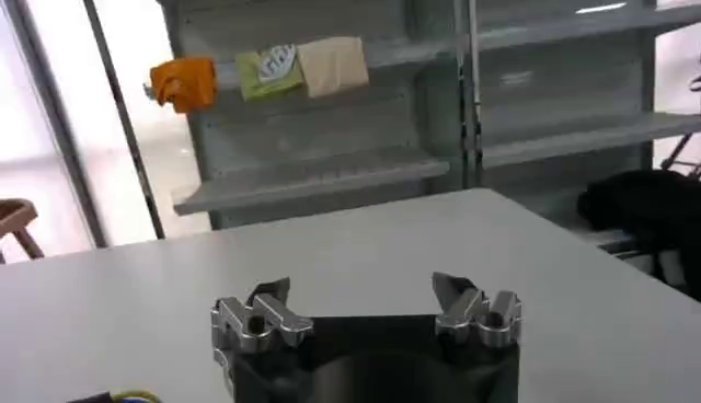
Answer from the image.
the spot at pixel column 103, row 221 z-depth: 1.81 metres.
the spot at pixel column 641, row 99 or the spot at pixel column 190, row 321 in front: The spot at pixel column 190, row 321.
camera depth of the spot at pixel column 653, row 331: 0.26 metres.
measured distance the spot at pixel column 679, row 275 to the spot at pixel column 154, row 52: 2.18 metres.
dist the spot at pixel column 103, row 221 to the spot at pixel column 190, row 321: 1.82 metres.
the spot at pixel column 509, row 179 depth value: 1.57 metres.
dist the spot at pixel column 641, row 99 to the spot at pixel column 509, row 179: 0.72 metres.
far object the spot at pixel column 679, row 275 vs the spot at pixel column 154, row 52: The spot at pixel column 154, row 52.
